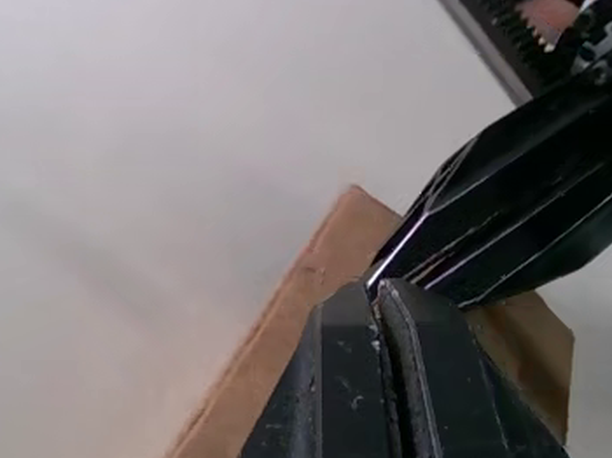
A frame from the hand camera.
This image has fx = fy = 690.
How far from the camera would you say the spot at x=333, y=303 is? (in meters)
Roughly 0.085 m.
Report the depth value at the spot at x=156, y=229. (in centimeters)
Roughly 20.7 cm.
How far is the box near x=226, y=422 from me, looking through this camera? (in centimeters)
It's about 10.6 cm away.
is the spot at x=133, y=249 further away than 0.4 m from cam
No.
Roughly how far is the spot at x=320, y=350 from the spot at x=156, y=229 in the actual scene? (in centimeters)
It's about 14.2 cm.
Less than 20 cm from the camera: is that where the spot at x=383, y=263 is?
Yes.
